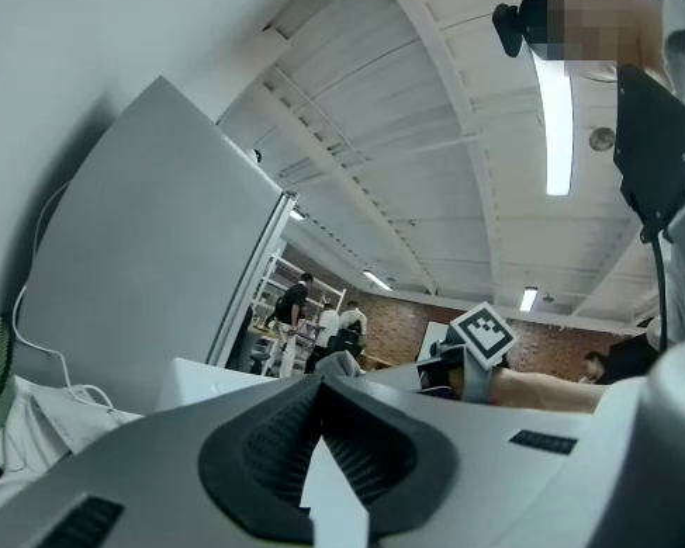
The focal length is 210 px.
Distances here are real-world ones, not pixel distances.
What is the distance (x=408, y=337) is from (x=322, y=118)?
5743 mm

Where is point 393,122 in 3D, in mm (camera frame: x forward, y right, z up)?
(1947, 564, 1586)

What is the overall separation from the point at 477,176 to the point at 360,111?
1.399 meters

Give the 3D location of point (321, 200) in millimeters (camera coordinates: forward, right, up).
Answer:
(3904, -388, 1415)

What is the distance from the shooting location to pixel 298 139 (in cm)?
235.4

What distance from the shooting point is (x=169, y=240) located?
466 millimetres

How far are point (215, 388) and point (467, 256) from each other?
15.035 ft

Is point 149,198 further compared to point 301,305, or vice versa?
point 301,305

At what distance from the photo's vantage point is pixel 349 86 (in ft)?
5.474

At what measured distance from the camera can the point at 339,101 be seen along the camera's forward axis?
1.866m

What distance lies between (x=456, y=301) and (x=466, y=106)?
5.321m

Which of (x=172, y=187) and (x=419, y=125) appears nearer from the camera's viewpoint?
(x=172, y=187)

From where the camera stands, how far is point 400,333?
20.236 ft

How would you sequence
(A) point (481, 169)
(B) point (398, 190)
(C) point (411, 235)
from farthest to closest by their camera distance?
(C) point (411, 235), (B) point (398, 190), (A) point (481, 169)

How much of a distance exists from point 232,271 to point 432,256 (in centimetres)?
456.3

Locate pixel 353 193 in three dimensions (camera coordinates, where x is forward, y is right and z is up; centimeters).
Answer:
(313.6, 18.5, 123.9)

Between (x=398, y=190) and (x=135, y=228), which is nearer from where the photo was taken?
(x=135, y=228)

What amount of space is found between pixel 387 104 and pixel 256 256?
207.7 cm

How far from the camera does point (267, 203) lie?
2.325 ft

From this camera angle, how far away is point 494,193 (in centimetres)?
230.0

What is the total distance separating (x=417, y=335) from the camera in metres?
5.908

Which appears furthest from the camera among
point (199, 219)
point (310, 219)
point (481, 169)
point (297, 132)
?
point (310, 219)

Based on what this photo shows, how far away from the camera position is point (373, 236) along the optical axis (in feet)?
15.249
